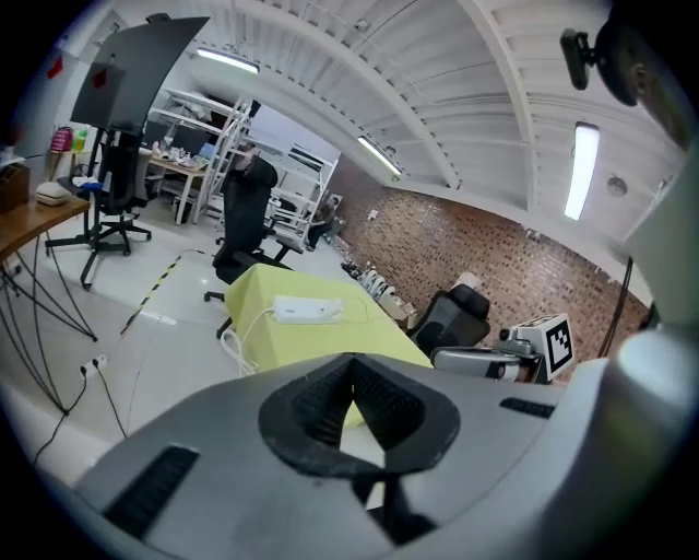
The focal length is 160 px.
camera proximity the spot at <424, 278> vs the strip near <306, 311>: the strip near <306, 311>
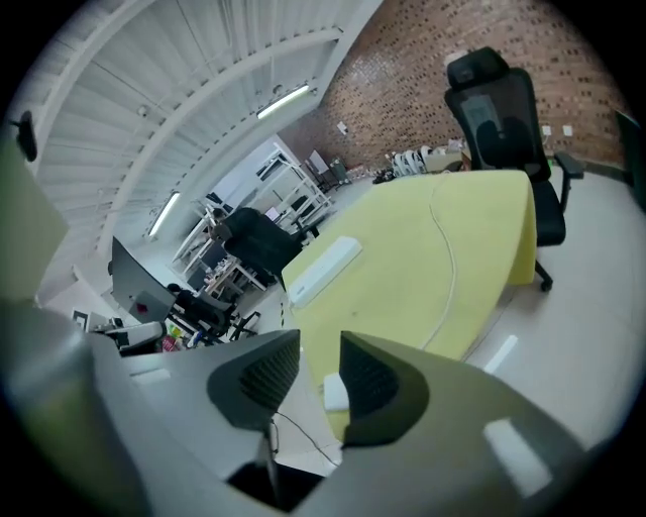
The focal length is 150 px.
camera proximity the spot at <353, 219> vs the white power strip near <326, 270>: the white power strip near <326, 270>
